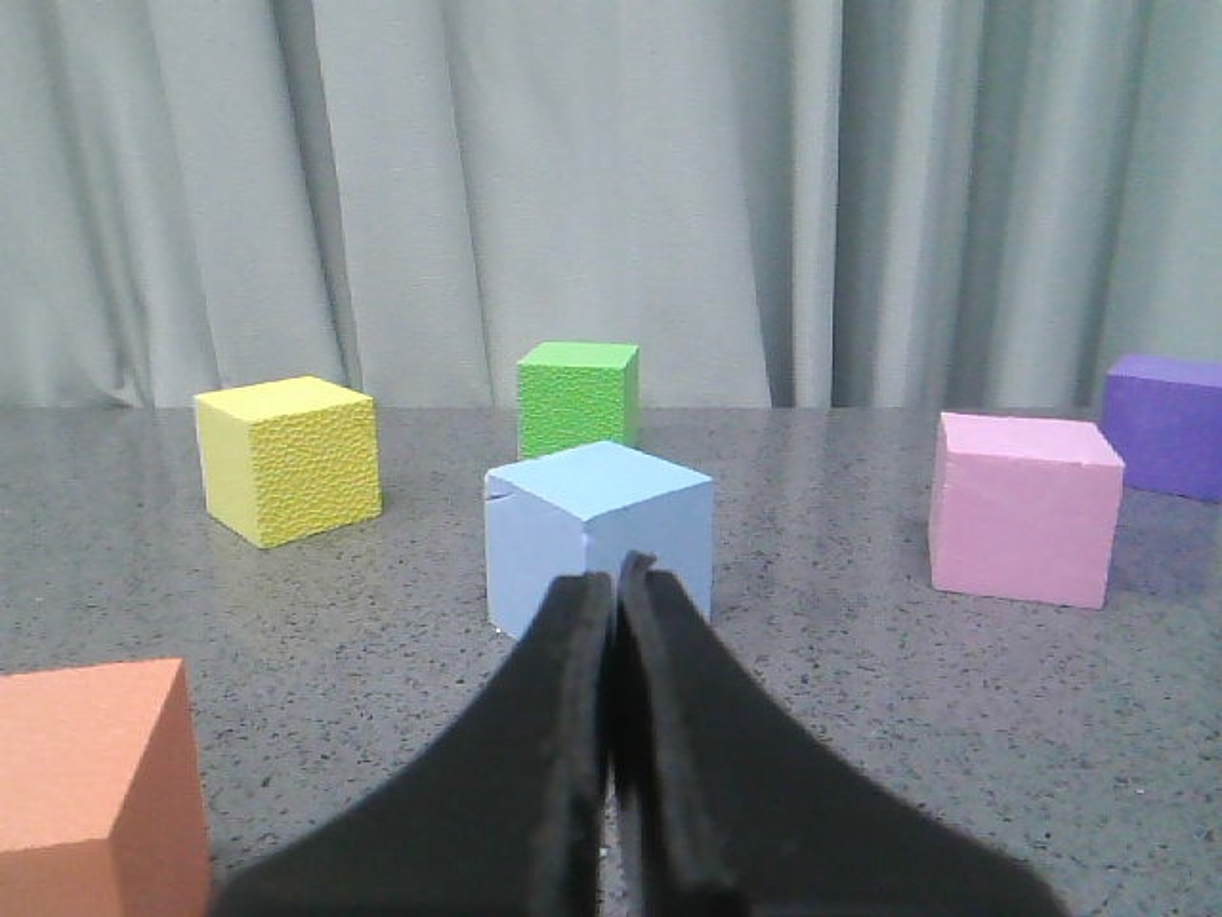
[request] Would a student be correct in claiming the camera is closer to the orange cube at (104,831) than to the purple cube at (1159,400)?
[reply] yes
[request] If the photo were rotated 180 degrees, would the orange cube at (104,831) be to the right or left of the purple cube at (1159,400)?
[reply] right
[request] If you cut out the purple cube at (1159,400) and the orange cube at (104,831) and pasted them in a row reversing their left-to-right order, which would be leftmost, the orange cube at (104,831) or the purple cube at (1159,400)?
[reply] the purple cube
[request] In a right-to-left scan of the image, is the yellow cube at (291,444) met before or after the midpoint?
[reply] after
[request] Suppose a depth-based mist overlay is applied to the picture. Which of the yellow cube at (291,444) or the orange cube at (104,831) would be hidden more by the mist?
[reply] the yellow cube
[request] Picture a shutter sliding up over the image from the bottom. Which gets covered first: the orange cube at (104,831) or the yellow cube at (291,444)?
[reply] the orange cube
